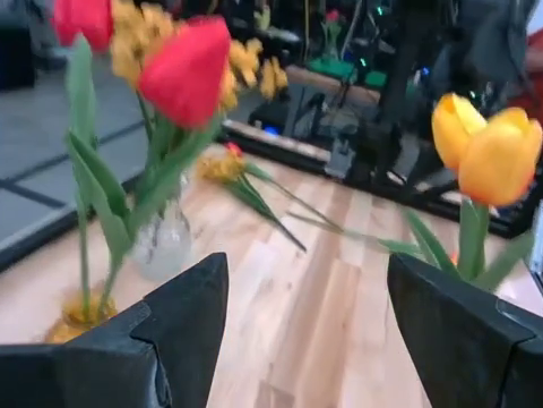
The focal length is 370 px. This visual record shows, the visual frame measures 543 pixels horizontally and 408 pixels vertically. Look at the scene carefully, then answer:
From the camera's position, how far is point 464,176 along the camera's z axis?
19.7 cm

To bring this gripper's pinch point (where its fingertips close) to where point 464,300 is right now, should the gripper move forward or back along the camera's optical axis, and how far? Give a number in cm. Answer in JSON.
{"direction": "back", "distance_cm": 3.7}

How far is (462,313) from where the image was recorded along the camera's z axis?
0.070 meters

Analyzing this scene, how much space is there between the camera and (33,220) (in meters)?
1.801

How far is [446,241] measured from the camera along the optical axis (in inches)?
28.63

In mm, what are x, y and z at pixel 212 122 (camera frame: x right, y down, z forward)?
(-29, -39, 180)

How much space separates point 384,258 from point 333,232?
9.9 centimetres

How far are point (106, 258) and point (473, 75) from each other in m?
0.515

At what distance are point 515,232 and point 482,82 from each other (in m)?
0.495

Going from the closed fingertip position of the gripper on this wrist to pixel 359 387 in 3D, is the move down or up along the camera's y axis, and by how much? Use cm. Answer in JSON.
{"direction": "down", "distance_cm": 18.1}

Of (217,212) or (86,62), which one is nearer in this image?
(86,62)

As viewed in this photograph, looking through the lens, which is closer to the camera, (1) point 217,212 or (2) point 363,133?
(1) point 217,212

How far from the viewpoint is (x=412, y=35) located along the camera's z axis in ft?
2.142

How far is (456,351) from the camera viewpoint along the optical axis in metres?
0.072

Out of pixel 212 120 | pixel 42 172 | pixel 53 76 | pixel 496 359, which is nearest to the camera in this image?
pixel 496 359

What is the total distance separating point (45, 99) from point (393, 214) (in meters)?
3.357

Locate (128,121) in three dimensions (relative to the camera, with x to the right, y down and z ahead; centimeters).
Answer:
(-121.6, -69.6, 312.7)

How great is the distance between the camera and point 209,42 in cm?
14.4

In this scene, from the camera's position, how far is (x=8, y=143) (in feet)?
7.830

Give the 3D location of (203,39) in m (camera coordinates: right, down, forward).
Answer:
(-0.027, -0.064, 0.143)

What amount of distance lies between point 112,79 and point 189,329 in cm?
445.0

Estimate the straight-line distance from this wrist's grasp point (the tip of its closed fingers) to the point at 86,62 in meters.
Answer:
0.188

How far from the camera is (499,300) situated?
0.237ft

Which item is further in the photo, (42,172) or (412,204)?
(42,172)

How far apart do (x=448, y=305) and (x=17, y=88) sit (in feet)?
12.921

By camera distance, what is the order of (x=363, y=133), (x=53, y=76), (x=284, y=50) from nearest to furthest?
(x=363, y=133) < (x=53, y=76) < (x=284, y=50)

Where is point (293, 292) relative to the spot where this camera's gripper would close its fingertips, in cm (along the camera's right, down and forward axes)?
(1.9, 10.3, 39.7)
